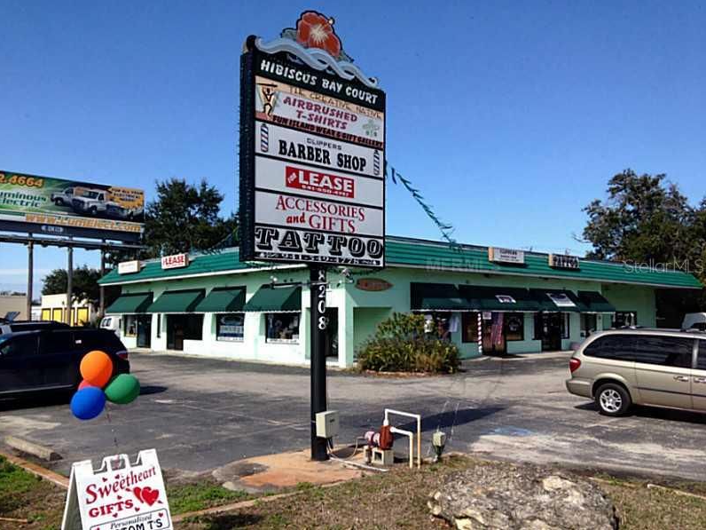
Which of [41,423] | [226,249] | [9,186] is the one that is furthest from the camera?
[9,186]

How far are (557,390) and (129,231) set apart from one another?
41718 mm

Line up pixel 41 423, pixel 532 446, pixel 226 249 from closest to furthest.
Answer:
pixel 532 446, pixel 41 423, pixel 226 249

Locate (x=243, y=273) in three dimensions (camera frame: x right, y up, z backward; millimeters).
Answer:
(-4951, -400, -28999)

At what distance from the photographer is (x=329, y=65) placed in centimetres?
916

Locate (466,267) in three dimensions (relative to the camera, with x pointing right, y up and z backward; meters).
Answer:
(4.81, -0.11, -27.30)

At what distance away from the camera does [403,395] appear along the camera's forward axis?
52.2 ft

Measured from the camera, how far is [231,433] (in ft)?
35.6

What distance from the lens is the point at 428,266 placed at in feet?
83.8

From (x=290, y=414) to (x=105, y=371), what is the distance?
7.77 metres

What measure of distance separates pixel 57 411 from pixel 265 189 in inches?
351

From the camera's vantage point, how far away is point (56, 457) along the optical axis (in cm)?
918

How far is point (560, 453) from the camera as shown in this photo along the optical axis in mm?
9209

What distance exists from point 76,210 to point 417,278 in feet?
108

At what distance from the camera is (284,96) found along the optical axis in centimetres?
866

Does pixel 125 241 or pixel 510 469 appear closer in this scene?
pixel 510 469

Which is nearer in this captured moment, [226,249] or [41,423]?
[41,423]

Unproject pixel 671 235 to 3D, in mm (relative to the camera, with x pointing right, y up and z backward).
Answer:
(25595, 2351, -51535)

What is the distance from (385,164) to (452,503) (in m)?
5.74

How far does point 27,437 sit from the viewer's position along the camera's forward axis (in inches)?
439

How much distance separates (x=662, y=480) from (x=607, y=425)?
3.84m

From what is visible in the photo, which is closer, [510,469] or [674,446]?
[510,469]

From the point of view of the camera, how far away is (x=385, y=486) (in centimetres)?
681
